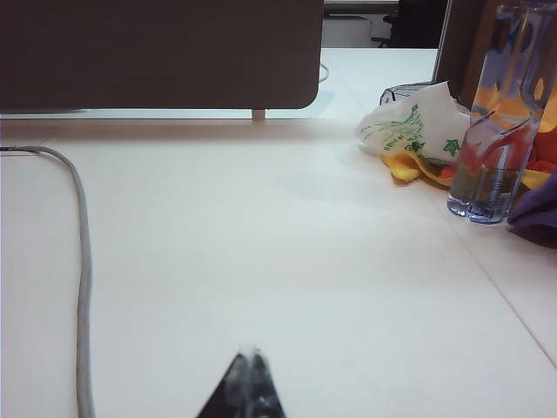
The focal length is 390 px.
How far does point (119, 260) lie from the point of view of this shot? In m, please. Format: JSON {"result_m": 0.358}
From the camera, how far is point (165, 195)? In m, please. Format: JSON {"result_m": 0.461}
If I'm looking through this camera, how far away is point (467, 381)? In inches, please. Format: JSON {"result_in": 10.1}
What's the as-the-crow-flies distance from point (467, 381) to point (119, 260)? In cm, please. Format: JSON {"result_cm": 29.2}
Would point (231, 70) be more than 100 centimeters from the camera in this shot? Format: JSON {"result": false}
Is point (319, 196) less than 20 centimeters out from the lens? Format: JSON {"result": false}
